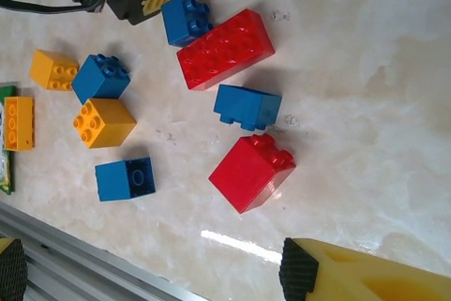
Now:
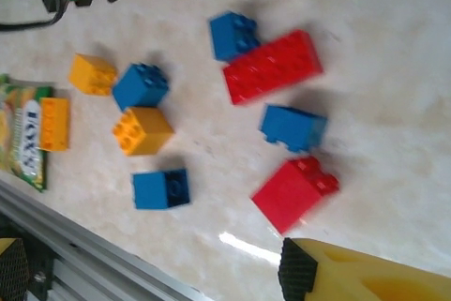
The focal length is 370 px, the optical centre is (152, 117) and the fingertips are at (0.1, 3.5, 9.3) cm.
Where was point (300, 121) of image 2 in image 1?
[253, 99]
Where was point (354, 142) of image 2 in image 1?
[306, 118]
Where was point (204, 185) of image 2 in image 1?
[168, 172]
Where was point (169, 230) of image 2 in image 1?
[135, 221]
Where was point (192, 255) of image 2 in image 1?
[159, 244]
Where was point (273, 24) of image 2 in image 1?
[226, 7]
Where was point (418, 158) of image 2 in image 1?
[365, 127]
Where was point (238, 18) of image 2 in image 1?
[189, 2]
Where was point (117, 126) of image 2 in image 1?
[78, 118]
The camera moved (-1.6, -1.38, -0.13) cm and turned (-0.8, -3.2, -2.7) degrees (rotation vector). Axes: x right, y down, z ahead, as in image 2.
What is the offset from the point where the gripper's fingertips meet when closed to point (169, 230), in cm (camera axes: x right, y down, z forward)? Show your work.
In image 1: (135, 221)
Lens distortion: small
Without the rotation = (135, 221) rotated by (0.8, 3.2, 2.7) degrees = (151, 215)
Shift in x = 151 - 169 = -18 px
Pixels from centre = 151 - 152 = -1 px
Depth = (focal length · move right - pixels from centre · move ahead) / shift = (370 · (-1.6) - (-1) · (-0.13)) / (-18) = (-592 - 0.13) / (-18) = -592.13 / (-18) = 32.9 cm
Right of the camera = (x - centre x) · depth / focal length = (169 - 152) · 32.9 / 370 = 1.5 cm
Down from the camera = (y - centre y) · depth / focal length = (230 - 117) · 32.9 / 370 = 10.0 cm
From the fingertips = (right, down, depth) - fingertips = (1.5, 10.0, 32.9) - (0.1, 3.5, 9.3) = (1.4, 6.5, 23.6) cm
Between the fingers? no
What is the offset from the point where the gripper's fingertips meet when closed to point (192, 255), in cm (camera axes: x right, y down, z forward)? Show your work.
In image 1: (159, 244)
Lens distortion: small
Without the rotation = (159, 244) rotated by (0.8, 3.2, 2.7) degrees = (174, 239)
Shift in x = 174 - 192 = -18 px
Pixels from centre = 174 - 152 = 22 px
Depth = (focal length · move right - pixels from centre · move ahead) / shift = (370 · (-1.6) - 22 · (-0.13)) / (-18) = (-592 - (-2.86)) / (-18) = -589.14 / (-18) = 32.7 cm
Right of the camera = (x - centre x) · depth / focal length = (192 - 152) · 32.7 / 370 = 3.5 cm
Down from the camera = (y - centre y) · depth / focal length = (255 - 117) · 32.7 / 370 = 12.2 cm
From the fingertips = (right, down, depth) - fingertips = (3.5, 12.2, 32.7) - (0.1, 3.5, 9.3) = (3.4, 8.7, 23.4) cm
Between the fingers? no
